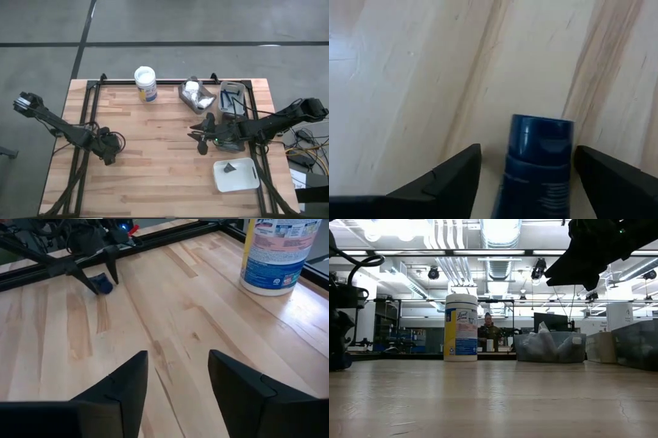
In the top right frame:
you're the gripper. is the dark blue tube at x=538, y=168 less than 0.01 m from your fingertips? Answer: No.
